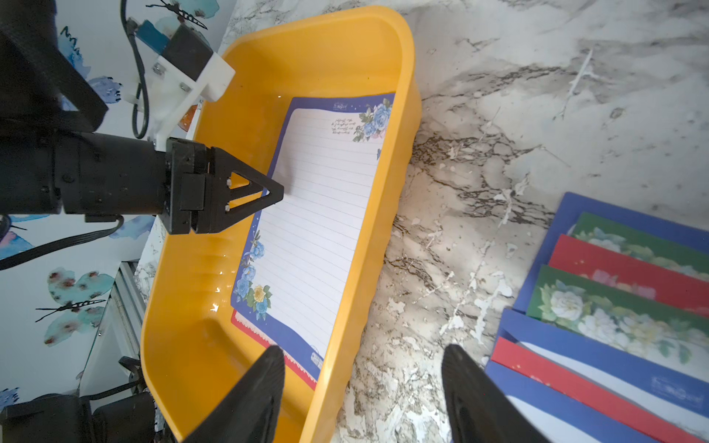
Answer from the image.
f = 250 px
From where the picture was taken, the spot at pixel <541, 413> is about 149 mm away.
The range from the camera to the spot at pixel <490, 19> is 202 mm.
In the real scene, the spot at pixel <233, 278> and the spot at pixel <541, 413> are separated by 309 mm, point to point.
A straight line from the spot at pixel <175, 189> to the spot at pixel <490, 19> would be 274 mm long.
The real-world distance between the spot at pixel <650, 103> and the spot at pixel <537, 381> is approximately 169 mm.
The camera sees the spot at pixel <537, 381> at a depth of 150 mm.
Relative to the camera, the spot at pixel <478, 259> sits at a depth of 181 mm.
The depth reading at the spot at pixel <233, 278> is 306 mm.
